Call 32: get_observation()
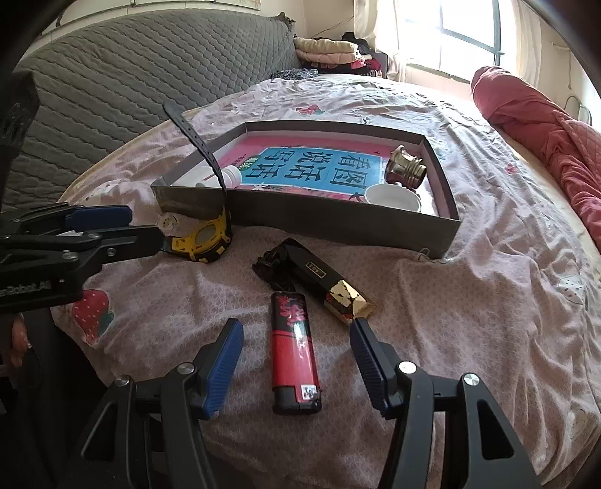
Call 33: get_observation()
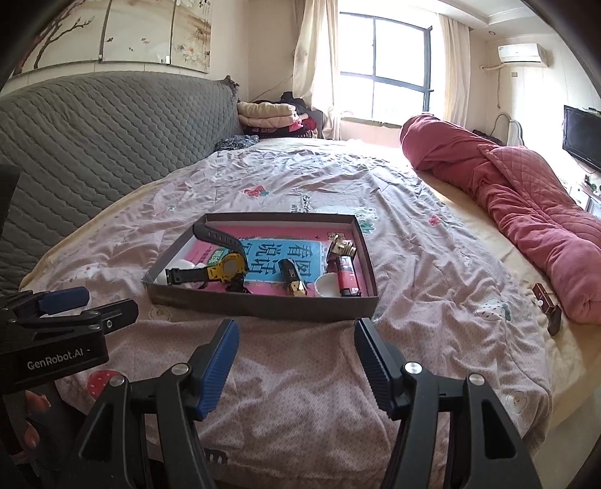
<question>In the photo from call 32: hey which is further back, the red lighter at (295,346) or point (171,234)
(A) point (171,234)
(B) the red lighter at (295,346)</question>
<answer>(A) point (171,234)</answer>
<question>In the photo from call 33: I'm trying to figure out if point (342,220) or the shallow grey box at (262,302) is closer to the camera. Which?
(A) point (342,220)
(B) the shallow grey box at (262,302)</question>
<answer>(B) the shallow grey box at (262,302)</answer>
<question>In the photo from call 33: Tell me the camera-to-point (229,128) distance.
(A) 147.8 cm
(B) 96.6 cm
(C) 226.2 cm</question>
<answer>(A) 147.8 cm</answer>
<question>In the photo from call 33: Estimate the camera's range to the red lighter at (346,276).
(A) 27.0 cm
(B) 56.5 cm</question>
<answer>(A) 27.0 cm</answer>
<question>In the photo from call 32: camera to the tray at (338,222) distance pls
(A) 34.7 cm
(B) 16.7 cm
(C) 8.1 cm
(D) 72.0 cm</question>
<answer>(B) 16.7 cm</answer>
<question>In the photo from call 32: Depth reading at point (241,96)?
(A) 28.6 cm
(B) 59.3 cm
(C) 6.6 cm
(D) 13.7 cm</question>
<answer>(B) 59.3 cm</answer>
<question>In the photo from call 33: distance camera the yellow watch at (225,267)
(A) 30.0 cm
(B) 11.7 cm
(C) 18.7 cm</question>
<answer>(A) 30.0 cm</answer>
